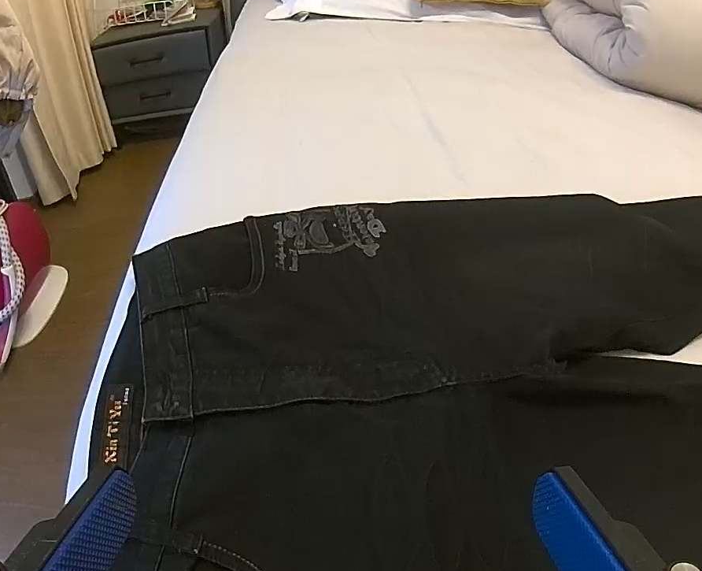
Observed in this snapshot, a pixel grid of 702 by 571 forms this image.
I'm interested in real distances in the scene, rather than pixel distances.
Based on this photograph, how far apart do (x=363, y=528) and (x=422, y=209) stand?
0.319 meters

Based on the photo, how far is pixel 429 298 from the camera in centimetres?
36.7

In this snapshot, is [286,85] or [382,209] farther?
[286,85]

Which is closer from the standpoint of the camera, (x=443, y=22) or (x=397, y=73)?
(x=397, y=73)

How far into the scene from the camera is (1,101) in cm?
87.4

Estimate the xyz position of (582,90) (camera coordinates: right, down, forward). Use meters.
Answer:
(0.471, -0.407, 0.847)

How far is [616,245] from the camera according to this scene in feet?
1.402

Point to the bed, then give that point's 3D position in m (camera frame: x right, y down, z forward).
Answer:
(428, 123), at (0.114, -0.240, 0.676)

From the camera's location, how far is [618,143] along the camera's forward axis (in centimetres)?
67.1

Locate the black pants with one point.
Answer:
[428,456]

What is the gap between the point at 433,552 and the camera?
0.223 meters

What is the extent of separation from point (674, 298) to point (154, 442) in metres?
0.447

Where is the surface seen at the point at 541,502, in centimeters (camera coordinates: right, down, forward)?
(4.7, 5.1, 10.1)

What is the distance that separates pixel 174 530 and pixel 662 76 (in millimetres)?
1154

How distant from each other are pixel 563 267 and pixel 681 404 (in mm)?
162

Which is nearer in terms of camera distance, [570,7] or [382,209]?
[382,209]

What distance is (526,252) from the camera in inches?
16.50

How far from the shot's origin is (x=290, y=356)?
12.68 inches

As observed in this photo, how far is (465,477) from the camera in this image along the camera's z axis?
0.837 feet
